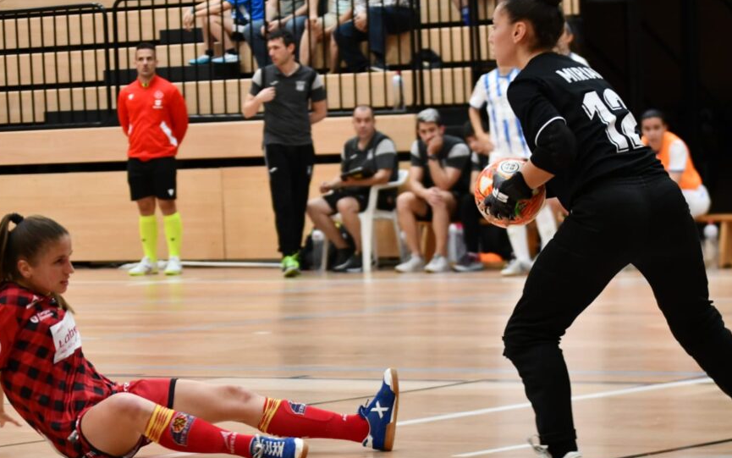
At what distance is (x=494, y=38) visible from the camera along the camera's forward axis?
15.3 ft

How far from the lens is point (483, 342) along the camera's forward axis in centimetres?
840

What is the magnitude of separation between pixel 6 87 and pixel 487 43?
6.78 m

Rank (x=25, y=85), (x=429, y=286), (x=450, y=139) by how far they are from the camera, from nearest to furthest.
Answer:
(x=429, y=286)
(x=450, y=139)
(x=25, y=85)

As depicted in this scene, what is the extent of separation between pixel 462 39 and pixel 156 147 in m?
3.70

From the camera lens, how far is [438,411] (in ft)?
19.4

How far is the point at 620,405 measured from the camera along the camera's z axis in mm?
5924

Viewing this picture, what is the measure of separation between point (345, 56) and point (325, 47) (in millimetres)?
269

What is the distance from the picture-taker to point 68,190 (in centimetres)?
1822

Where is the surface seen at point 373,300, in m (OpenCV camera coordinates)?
(0.06, 0.55, 11.71)

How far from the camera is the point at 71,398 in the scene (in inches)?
187

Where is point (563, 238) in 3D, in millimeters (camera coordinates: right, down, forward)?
(581, 27, 4489)

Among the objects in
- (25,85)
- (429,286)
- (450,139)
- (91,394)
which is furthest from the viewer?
(25,85)

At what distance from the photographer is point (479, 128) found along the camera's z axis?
14.6 metres

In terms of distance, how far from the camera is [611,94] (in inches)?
182

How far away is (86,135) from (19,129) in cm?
135

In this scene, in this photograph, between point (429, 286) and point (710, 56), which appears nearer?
point (429, 286)

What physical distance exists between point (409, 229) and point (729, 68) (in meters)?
6.74

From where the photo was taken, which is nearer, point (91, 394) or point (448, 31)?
point (91, 394)

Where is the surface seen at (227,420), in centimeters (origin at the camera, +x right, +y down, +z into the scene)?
(-45, 62, 495)

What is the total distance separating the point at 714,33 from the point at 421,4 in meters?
4.88

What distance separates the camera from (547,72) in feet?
14.9

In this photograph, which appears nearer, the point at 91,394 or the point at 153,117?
the point at 91,394
